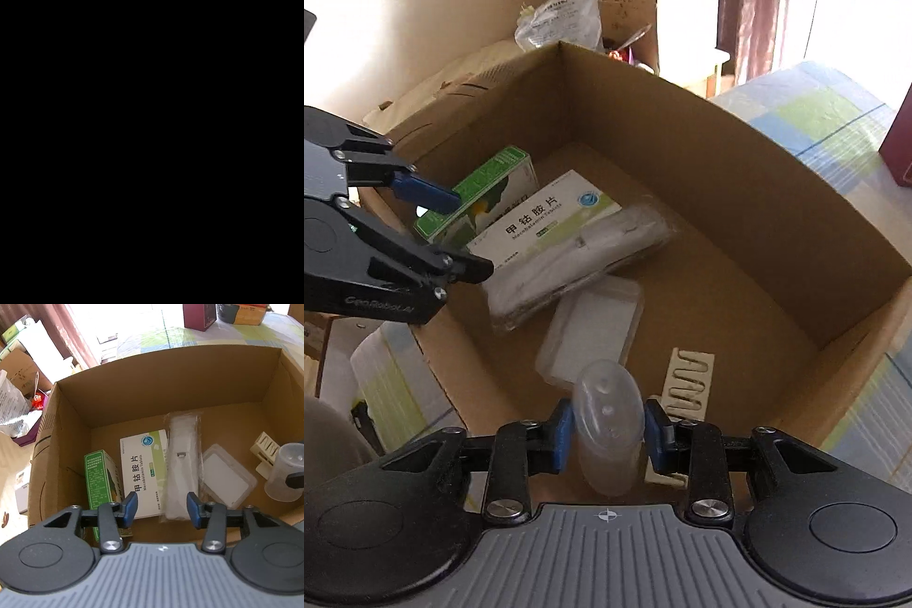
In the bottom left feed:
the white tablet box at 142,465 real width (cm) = 5.9
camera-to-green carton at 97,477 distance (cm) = 20.4
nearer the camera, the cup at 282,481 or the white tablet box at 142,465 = cup
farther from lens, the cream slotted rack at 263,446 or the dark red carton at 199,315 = dark red carton
